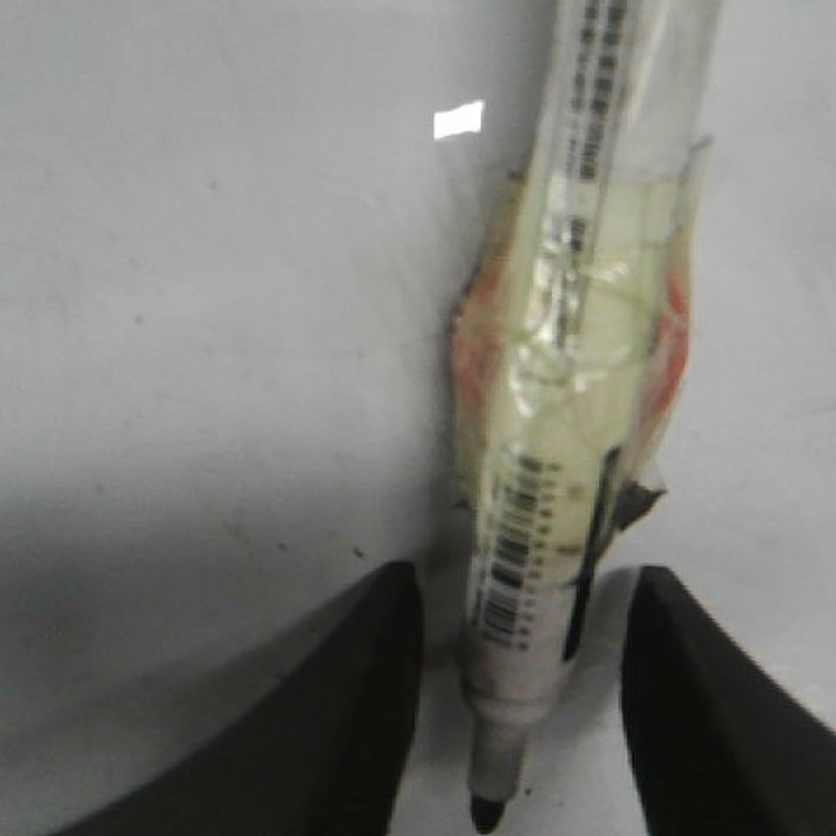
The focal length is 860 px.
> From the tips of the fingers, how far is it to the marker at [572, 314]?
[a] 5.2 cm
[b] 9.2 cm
a
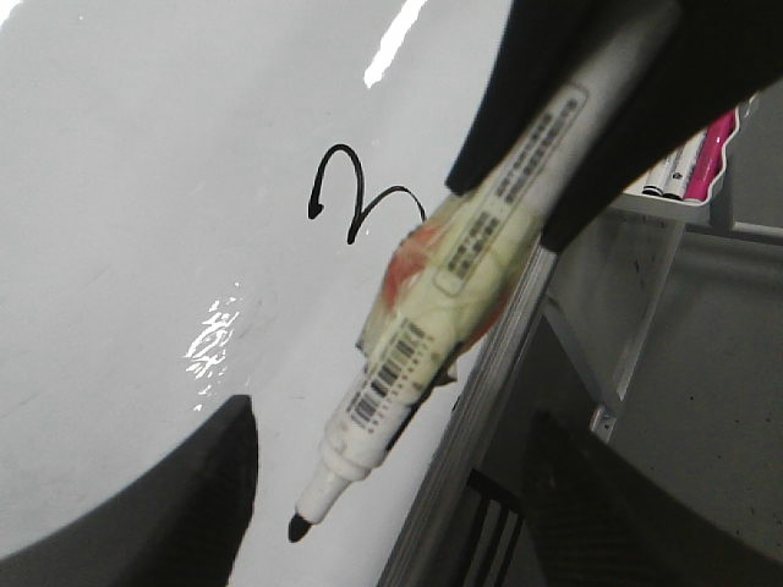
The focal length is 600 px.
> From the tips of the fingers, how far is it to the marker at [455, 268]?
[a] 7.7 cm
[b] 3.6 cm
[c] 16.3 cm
b
